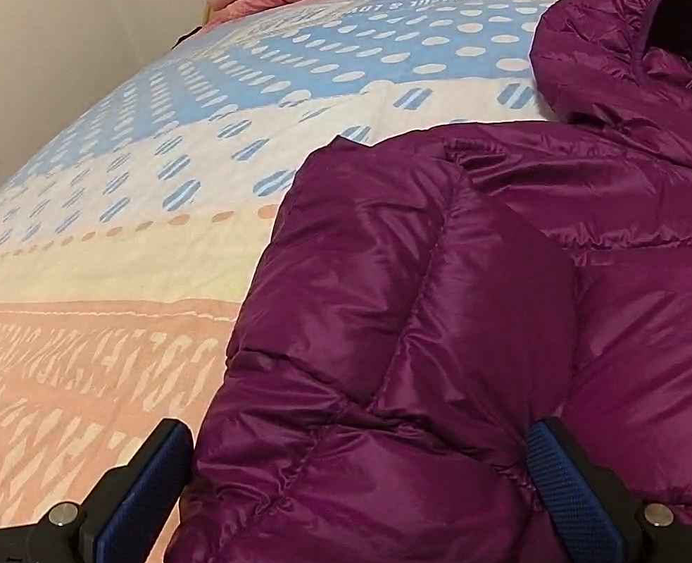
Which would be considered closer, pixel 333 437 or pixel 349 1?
pixel 333 437

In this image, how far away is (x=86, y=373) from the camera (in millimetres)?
180

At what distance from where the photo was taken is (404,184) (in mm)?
130

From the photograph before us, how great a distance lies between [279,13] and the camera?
0.865 m

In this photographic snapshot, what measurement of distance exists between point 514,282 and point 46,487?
0.197m

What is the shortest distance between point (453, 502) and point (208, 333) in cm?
12.9

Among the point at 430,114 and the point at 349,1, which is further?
the point at 349,1

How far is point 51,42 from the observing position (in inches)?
49.67

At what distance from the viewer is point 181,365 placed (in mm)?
170

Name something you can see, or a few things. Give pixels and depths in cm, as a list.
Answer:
- dotted quilt (22, 379): 19.0 cm

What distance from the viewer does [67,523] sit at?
0.060 metres

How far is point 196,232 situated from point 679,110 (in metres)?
0.298

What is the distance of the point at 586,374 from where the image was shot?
0.105m

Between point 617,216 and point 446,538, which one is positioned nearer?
point 446,538

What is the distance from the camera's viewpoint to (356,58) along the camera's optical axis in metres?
0.411

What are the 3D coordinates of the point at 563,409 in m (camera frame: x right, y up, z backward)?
(0.059, -0.034, -0.104)

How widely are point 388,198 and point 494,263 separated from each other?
0.119ft

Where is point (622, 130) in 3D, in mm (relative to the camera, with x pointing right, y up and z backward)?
(140, 79, -179)
